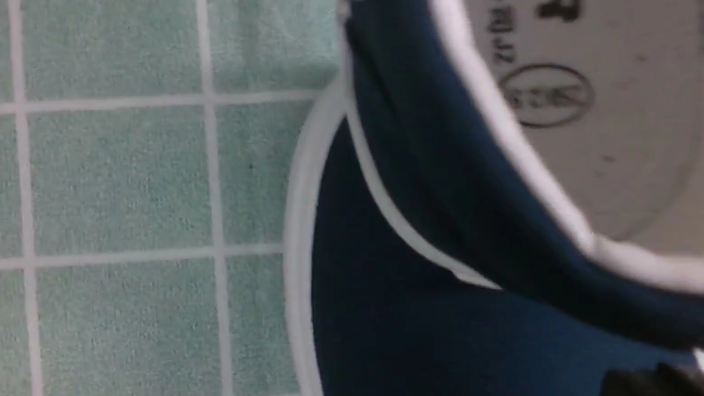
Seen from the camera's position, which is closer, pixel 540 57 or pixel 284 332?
pixel 540 57

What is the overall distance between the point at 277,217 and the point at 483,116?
12.7cm

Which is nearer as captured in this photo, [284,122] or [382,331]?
[382,331]

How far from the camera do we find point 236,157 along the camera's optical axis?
211mm

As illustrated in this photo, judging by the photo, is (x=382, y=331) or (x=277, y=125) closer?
(x=382, y=331)

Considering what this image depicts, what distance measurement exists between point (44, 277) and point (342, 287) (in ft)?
0.268

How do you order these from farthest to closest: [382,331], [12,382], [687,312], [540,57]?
[12,382]
[382,331]
[540,57]
[687,312]

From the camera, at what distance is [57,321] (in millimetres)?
205

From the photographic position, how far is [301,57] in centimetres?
21.4

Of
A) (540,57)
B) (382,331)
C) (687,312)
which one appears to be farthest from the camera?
(382,331)

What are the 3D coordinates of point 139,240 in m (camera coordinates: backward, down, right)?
(-0.207, 0.011, -0.055)

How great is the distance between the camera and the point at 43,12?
0.210 metres

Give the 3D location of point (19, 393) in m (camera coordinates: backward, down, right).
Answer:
(-0.203, 0.050, -0.084)

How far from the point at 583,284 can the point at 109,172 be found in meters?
0.148

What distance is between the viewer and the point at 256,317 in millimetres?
208

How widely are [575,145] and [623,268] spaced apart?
53mm

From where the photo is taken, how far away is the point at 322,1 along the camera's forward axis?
216 millimetres

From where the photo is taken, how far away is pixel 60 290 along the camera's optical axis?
0.673 feet

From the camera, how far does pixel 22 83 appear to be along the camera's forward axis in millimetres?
208

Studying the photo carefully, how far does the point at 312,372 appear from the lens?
206 mm

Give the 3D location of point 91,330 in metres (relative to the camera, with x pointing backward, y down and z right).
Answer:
(-0.205, 0.034, -0.067)

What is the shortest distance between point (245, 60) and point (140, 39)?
0.027m
